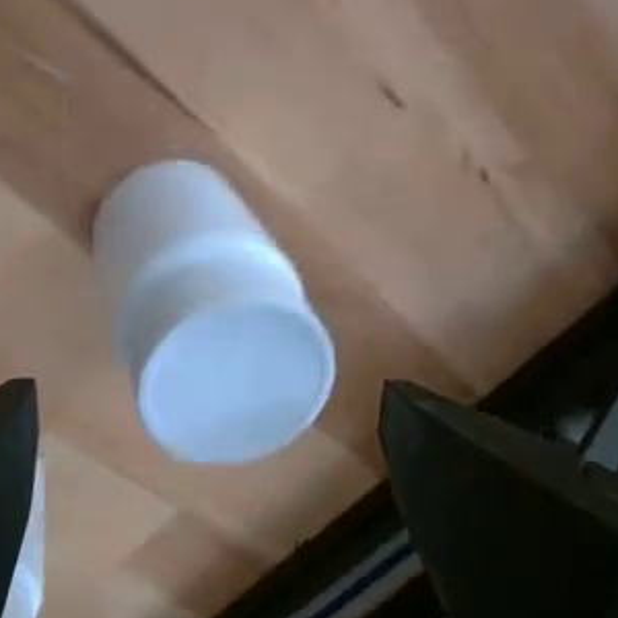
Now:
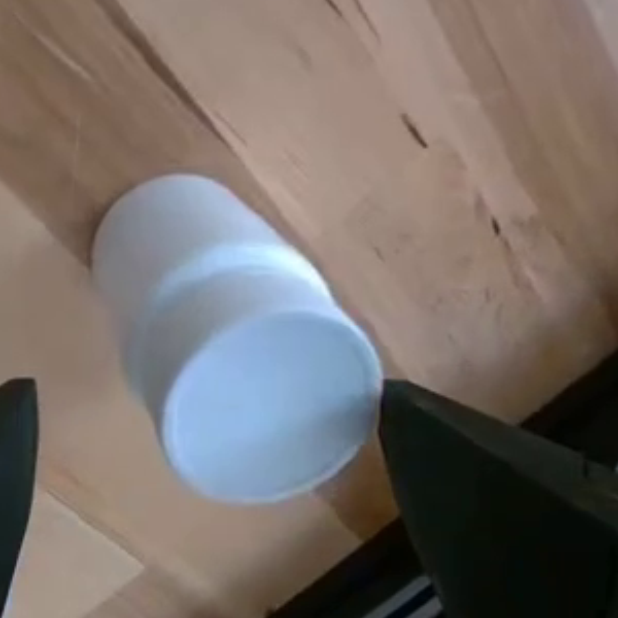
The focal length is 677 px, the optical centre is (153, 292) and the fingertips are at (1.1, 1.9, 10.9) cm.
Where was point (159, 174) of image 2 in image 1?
[146, 162]
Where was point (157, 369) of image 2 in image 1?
[134, 356]
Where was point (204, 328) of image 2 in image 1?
[172, 319]
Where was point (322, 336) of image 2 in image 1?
[283, 323]
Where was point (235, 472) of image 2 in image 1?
[213, 439]
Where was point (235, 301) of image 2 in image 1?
[203, 293]
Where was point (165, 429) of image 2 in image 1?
[142, 409]
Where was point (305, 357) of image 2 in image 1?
[269, 341]
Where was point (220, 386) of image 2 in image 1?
[186, 364]
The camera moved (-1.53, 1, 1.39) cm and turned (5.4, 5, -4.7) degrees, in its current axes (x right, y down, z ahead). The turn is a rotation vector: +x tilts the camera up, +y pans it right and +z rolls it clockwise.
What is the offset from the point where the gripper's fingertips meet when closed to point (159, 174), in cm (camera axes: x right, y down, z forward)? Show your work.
Match in image 1: (146, 162)
Lens distortion: small
Corrected for the turn = (146, 162) rotated by (-5.4, -5, 4.7) degrees = (95, 224)
Shift in x = 95 − 159 = -64 px
Pixels from centre = 95 − 153 = -58 px
Depth = (focal length × move right − pixels from centre × move ahead) ÷ shift = (677 × (-1.53) − (-58) × 1.39) ÷ (-64) = (-1035.81 − (-80.62)) ÷ (-64) = -955.19 ÷ (-64) = 14.9 cm
Right of the camera = (x − centre x) × depth ÷ focal length = (159 − 153) × 14.9 ÷ 677 = 0.1 cm
Down from the camera = (y − centre y) × depth ÷ focal length = (174 − 292) × 14.9 ÷ 677 = -2.6 cm
Offset = (right, down, depth) − fingertips = (0.1, -2.6, 14.9) − (1.1, 1.9, 10.9) = (-1.0, -4.5, 4.0) cm
Between the fingers? no
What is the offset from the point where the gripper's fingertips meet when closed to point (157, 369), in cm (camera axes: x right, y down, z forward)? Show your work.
Match in image 1: (134, 356)
Lens distortion: small
Corrected for the turn = (134, 356) rotated by (-5.4, -5, 4.7) degrees = (66, 417)
Shift in x = 66 − 157 = -91 px
Pixels from centre = 66 − 153 = -87 px
Depth = (focal length × move right − pixels from centre × move ahead) ÷ shift = (677 × (-1.53) − (-87) × 1.39) ÷ (-91) = (-1035.81 − (-120.93)) ÷ (-91) = -914.88 ÷ (-91) = 10.1 cm
Right of the camera = (x − centre x) × depth ÷ focal length = (157 − 153) × 10.1 ÷ 677 = 0.1 cm
Down from the camera = (y − centre y) × depth ÷ focal length = (369 − 292) × 10.1 ÷ 677 = 1.1 cm
Offset = (right, down, depth) − fingertips = (0.1, 1.1, 10.1) − (1.1, 1.9, 10.9) = (-1.0, -0.8, -0.8) cm
Between the fingers? yes
